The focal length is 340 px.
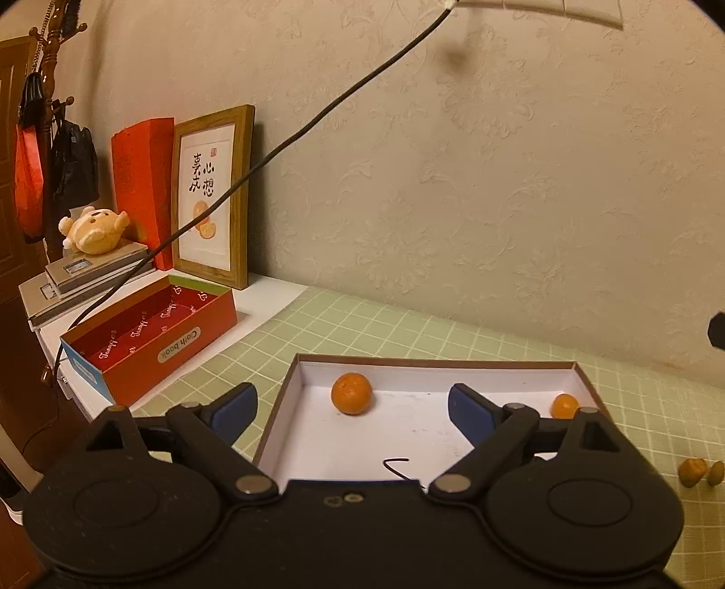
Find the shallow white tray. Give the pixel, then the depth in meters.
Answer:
(317, 446), 0.306 meters

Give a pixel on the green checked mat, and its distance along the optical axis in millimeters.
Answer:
(372, 326), 491 millimeters

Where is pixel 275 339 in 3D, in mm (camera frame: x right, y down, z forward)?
(-114, 46, 466)

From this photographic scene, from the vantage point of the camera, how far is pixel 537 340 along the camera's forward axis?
1.568 feet

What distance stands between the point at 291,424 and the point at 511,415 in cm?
27.5

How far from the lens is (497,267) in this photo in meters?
0.469

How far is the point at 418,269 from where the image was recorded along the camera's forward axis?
0.533 meters

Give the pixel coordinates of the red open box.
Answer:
(181, 338)

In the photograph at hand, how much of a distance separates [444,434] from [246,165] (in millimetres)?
529

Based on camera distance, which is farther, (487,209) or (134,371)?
(487,209)

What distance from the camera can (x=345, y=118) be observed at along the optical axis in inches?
18.87

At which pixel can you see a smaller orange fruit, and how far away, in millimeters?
(564,404), 303 millimeters

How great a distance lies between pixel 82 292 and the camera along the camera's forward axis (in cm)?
55.9

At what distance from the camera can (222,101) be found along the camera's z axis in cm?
56.6

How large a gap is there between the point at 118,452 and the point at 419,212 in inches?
19.34

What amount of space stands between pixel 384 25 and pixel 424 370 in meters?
0.494

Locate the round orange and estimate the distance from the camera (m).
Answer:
(351,393), 0.329 m

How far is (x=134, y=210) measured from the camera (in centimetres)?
69.3

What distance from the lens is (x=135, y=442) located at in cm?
6.6

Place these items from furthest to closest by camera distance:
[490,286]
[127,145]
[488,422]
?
[127,145] → [490,286] → [488,422]

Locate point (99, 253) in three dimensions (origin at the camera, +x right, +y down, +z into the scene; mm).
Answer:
(-632, -132, 647)
